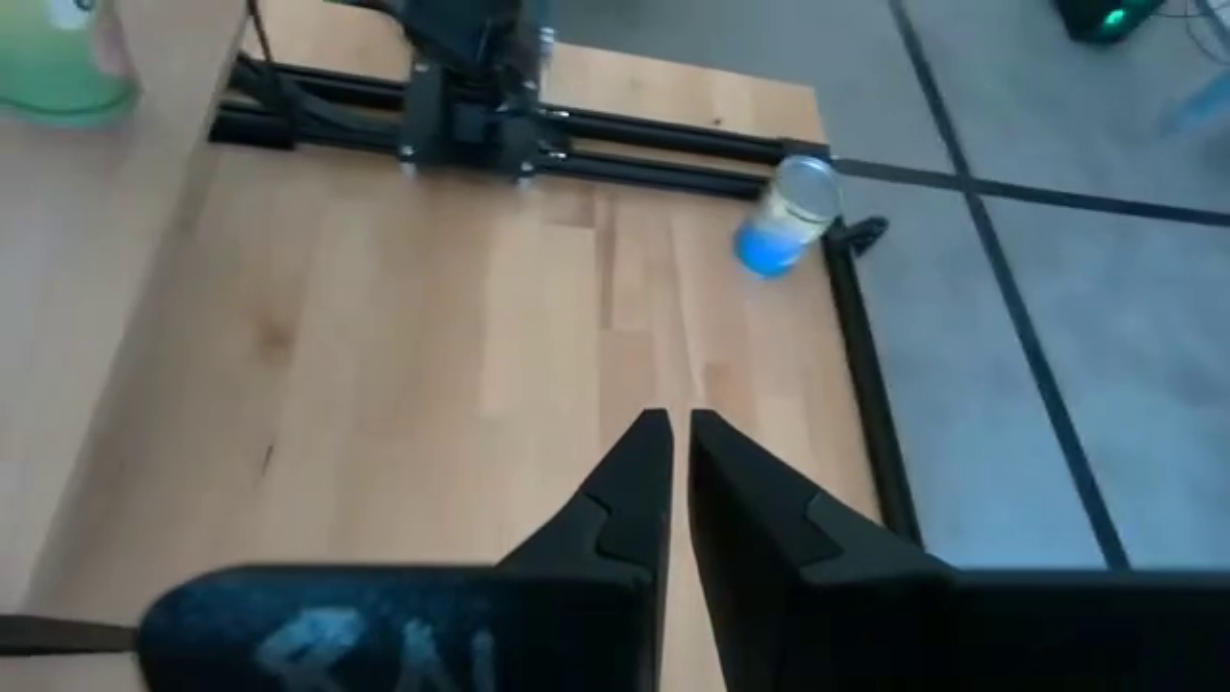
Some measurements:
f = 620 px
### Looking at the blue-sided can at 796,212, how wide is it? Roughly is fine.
Approximately 6 cm.

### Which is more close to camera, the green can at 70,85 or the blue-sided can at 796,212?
It's the green can.

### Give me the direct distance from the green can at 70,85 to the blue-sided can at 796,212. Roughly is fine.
They're about 49 cm apart.

